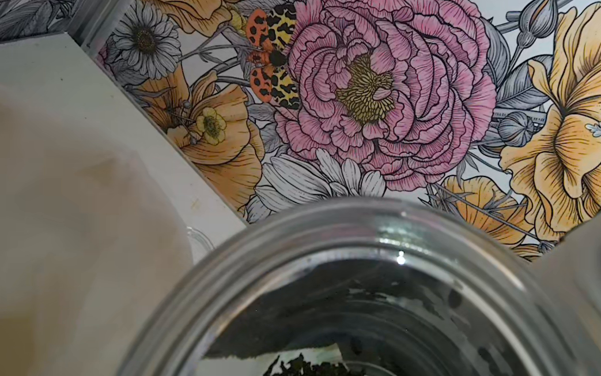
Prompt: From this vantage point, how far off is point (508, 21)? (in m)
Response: 0.470 m

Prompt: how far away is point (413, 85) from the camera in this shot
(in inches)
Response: 21.9 in

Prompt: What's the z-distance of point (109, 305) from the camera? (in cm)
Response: 23.3 cm

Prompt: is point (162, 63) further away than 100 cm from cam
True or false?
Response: false

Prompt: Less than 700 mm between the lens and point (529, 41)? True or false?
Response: true

